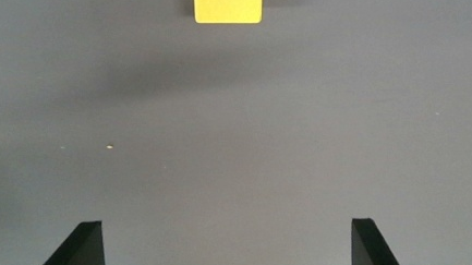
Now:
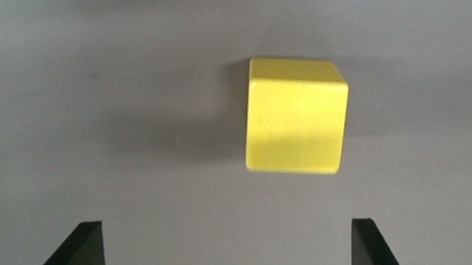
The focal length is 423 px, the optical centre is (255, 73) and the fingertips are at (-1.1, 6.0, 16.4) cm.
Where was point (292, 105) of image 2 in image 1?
out of view
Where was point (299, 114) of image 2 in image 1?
out of view
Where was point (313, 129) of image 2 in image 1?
out of view
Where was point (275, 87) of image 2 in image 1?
out of view
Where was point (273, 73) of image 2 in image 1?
out of view
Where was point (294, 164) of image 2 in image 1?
[229, 16]
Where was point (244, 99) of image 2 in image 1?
out of view
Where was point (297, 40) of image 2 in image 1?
out of view
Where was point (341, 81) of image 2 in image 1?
out of view
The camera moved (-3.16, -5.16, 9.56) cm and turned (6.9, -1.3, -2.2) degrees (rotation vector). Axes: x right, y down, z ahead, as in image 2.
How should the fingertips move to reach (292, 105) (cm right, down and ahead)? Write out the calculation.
In image 1: out of view, so can't triangulate
Estimated depth ≈ 21.2 cm
Right of the camera = (x − centre x) × depth / focal length = (292 − 255) × 21.2 / 423 = 1.9 cm
Down from the camera = (y − centre y) × depth / focal length = (105 − 73) × 21.2 / 423 = 1.6 cm
From the fingertips = (right, down, depth) − fingertips = (1.9, 1.6, 21.2) − (-1.1, 6.0, 16.4) = (3.0, -4.4, 4.8) cm
If I closed now, would that point be between the fingertips? no
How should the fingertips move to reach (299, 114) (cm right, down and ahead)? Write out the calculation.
In image 1: out of view, so can't triangulate
Estimated depth ≈ 21.3 cm
Right of the camera = (x − centre x) × depth / focal length = (299 − 255) × 21.3 / 423 = 2.2 cm
Down from the camera = (y − centre y) × depth / focal length = (114 − 73) × 21.3 / 423 = 2.1 cm
From the fingertips = (right, down, depth) − fingertips = (2.2, 2.1, 21.3) − (-1.1, 6.0, 16.4) = (3.3, -3.9, 4.9) cm
If I closed now, would that point be between the fingertips? no
